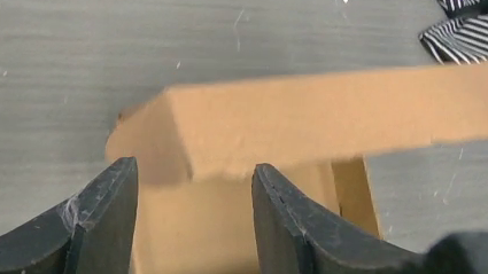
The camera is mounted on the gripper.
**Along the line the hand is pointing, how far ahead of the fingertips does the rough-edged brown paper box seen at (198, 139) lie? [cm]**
Close to 5.5 centimeters.

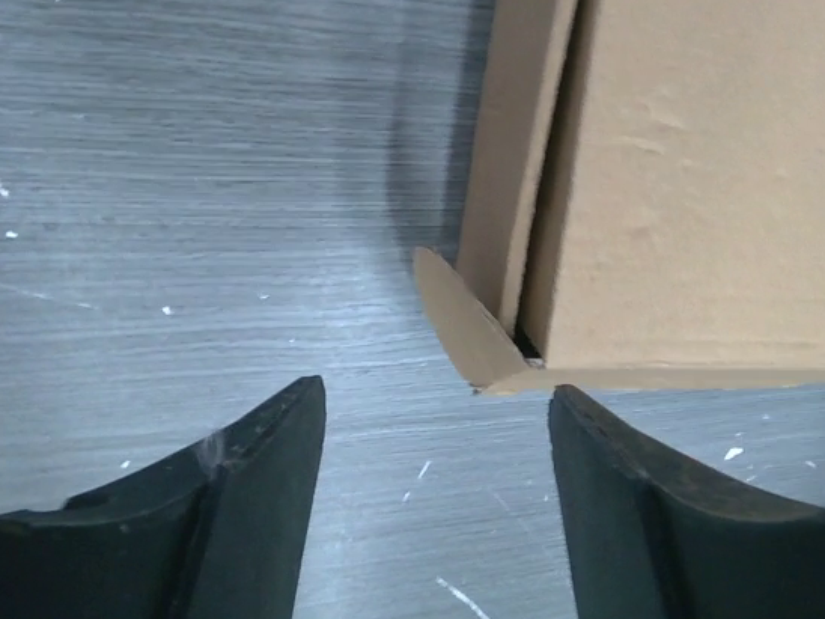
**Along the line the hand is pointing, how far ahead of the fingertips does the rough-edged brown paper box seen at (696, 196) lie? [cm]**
Close to 6.4 centimeters.

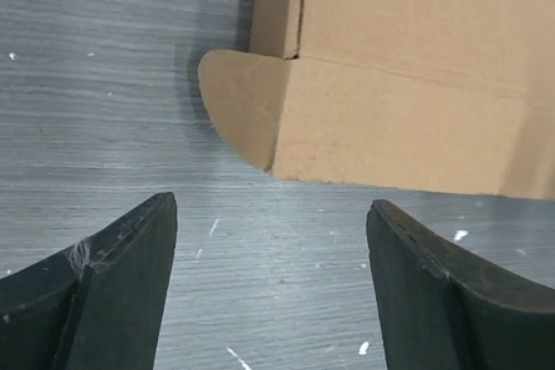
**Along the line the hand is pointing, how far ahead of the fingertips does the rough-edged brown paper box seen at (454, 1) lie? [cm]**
Close to 14.4 centimeters.

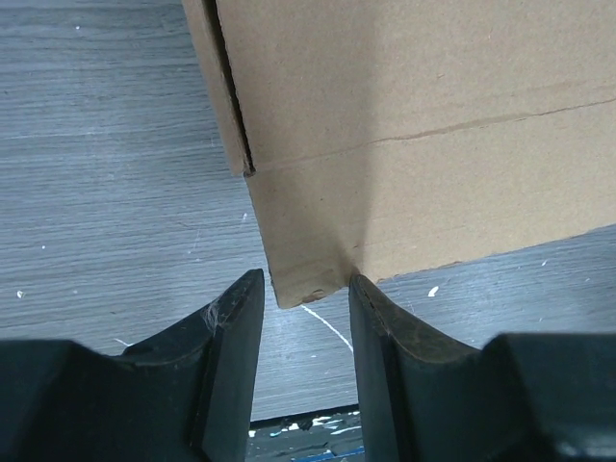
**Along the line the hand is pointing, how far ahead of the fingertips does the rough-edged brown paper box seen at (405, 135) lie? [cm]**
Close to 1.4 centimeters.

